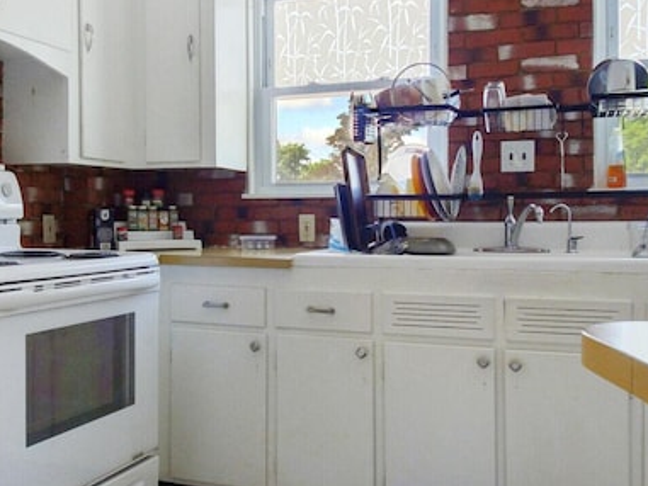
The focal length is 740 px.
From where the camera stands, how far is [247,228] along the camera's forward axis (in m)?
3.29

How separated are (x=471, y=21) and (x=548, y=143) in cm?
57

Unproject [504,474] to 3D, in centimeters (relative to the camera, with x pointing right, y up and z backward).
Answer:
(56, -72, -236)

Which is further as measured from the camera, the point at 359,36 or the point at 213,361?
the point at 359,36

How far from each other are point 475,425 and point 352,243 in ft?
2.56

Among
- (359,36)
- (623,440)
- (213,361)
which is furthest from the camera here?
(359,36)

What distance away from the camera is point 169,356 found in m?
2.74

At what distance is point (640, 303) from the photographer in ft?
7.38

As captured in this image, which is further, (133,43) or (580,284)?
(133,43)

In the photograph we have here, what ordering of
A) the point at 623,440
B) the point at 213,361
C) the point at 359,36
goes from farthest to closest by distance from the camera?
the point at 359,36
the point at 213,361
the point at 623,440

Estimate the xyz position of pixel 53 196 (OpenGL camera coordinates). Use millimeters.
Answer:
(-1102, 191, -2977)

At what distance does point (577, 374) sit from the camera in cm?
228

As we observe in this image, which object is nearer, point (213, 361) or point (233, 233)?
point (213, 361)

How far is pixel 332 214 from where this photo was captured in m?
3.17

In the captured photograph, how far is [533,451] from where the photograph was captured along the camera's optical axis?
2325 millimetres

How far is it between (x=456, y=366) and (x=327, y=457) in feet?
1.80

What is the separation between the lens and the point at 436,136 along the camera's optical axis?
307cm

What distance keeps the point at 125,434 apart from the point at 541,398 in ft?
4.18

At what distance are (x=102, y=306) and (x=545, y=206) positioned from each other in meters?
1.69

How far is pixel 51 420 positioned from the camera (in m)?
1.94

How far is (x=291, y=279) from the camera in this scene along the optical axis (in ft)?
8.45

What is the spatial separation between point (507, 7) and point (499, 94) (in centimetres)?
39

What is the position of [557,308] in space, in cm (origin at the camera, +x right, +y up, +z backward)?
(71, -20, -231)
